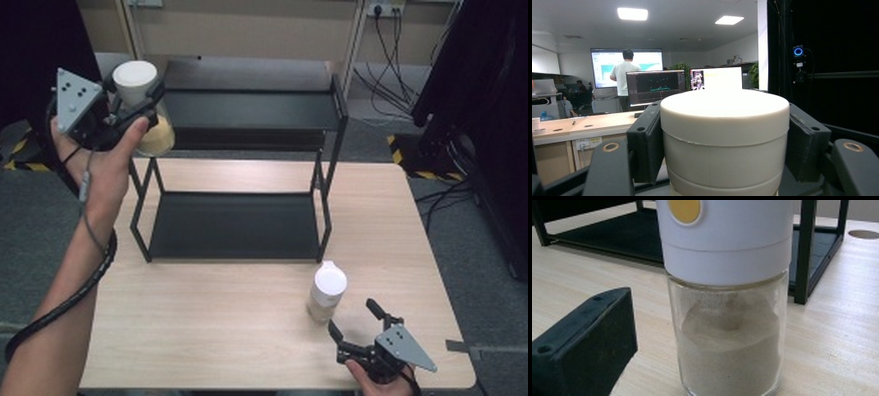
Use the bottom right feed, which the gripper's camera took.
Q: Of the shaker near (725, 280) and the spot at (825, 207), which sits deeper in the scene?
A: the spot at (825, 207)
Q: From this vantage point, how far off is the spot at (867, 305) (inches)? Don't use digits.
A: ten inches
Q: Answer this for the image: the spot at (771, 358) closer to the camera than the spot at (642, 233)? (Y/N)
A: Y
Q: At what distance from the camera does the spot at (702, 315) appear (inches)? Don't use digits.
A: five inches
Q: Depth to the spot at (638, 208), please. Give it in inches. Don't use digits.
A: twenty-three inches
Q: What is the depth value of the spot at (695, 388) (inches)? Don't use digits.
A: six inches
